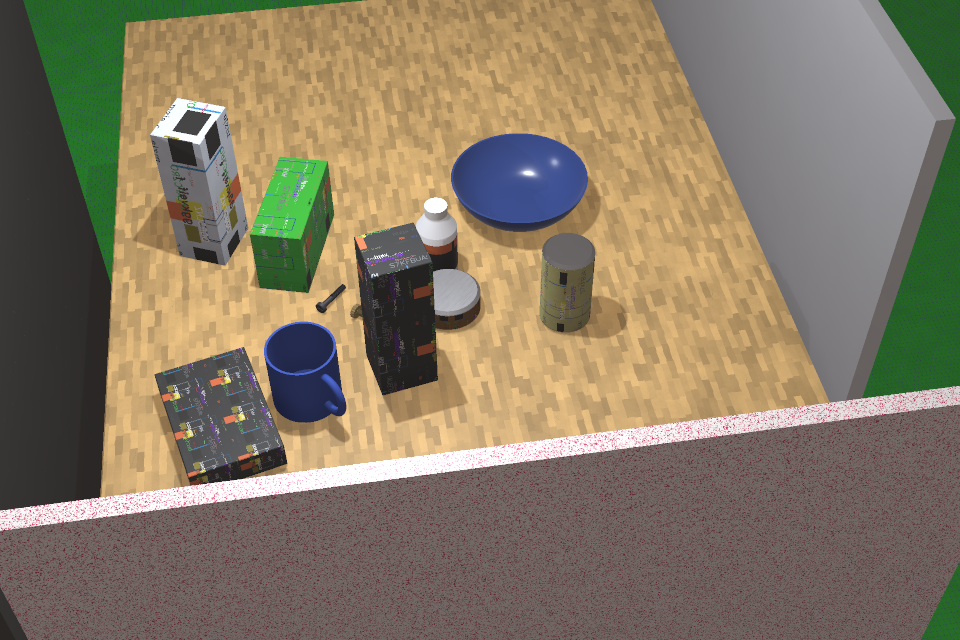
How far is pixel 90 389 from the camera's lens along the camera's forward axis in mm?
2253

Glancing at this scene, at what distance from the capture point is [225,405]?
60.16 inches

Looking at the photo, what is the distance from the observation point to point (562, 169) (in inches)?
72.04

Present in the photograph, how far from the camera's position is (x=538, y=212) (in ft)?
5.923

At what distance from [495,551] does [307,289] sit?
2.093 ft

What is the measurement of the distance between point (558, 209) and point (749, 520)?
70.9cm

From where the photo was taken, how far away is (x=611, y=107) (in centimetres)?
197.4

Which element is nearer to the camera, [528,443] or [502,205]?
[528,443]

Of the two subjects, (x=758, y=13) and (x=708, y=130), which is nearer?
(x=758, y=13)

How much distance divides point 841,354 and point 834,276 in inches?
3.67

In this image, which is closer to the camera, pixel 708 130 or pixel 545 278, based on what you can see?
pixel 545 278

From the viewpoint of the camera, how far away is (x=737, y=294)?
1.699m

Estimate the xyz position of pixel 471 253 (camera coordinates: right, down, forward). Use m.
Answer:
(-0.012, -0.091, 1.755)

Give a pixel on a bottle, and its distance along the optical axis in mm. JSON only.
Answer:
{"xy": [439, 234], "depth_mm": 1654}

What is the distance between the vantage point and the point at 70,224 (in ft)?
7.385

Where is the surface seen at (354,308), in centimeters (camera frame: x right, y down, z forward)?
(-16.3, -1.5, 166.1)

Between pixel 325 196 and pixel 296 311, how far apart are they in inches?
6.76

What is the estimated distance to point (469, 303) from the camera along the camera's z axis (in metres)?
1.642
